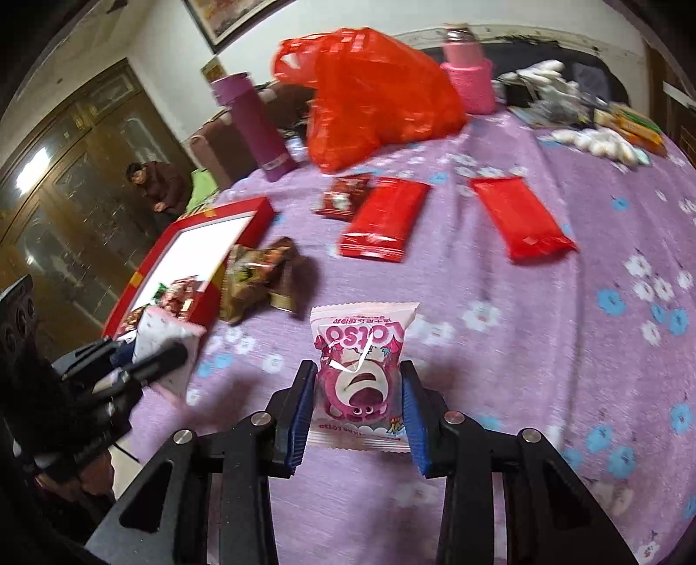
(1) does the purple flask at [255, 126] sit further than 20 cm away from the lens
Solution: yes
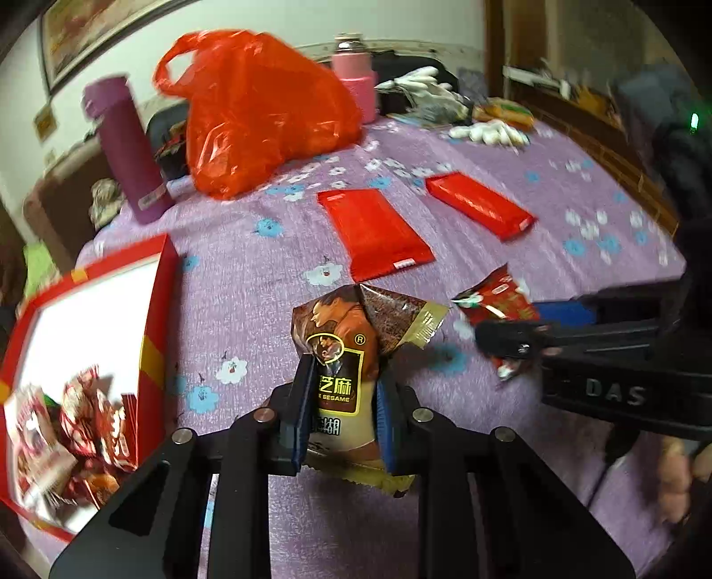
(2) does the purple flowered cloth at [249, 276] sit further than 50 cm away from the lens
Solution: no
